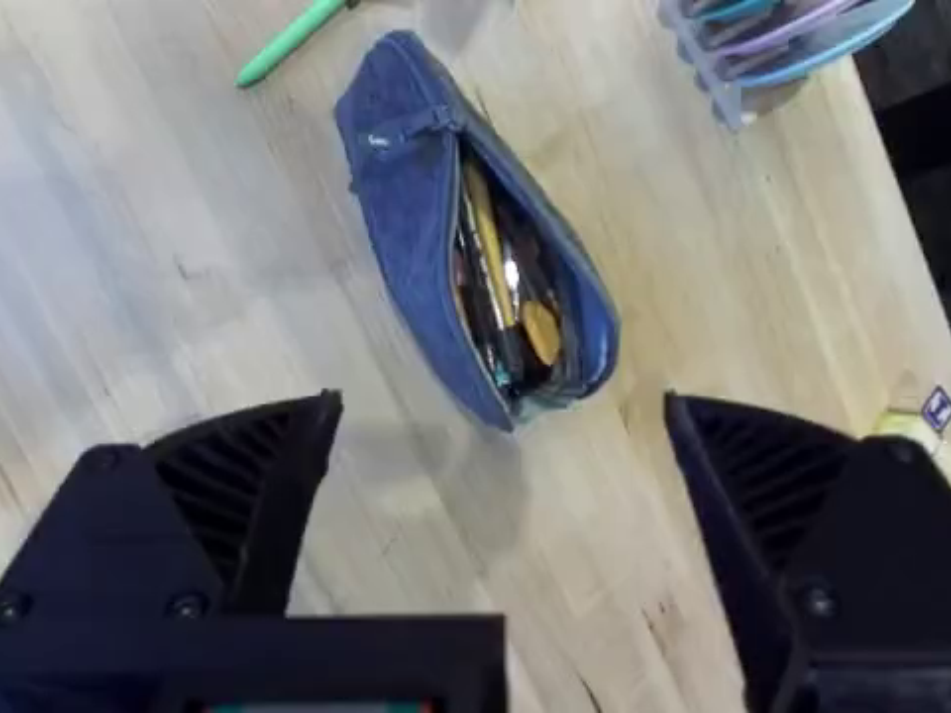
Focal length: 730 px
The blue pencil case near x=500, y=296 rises 10 cm from the work surface.
